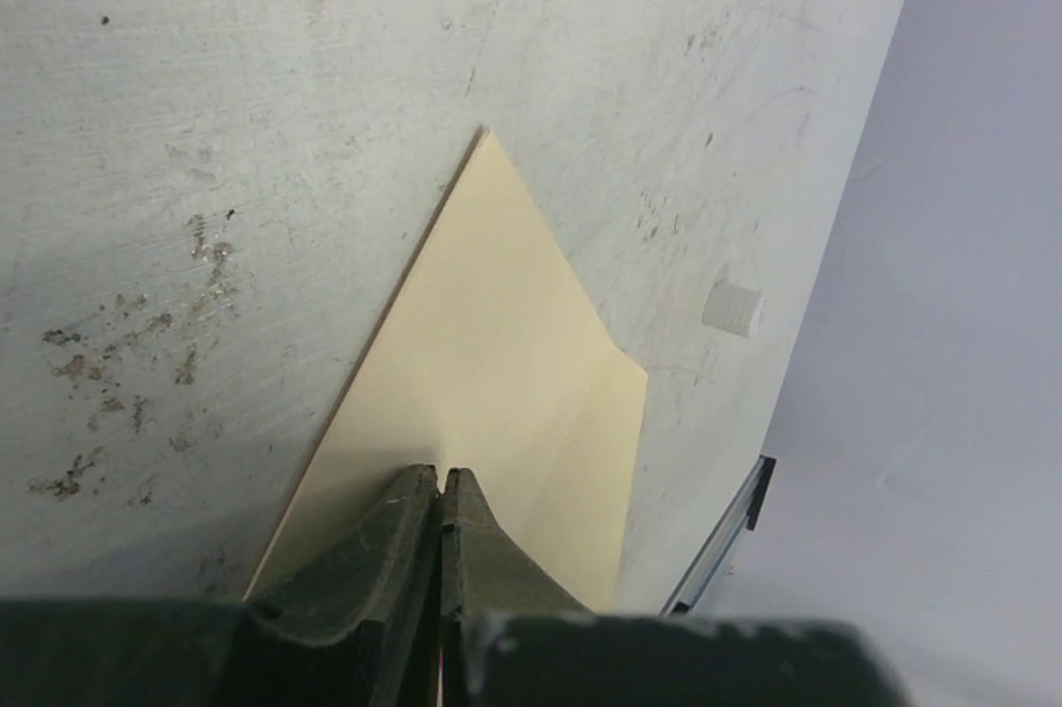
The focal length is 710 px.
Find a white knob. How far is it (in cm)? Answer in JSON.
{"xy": [733, 310], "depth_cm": 29.3}
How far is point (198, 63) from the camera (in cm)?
8.1
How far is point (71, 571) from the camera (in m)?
0.092
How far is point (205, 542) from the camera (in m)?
0.110
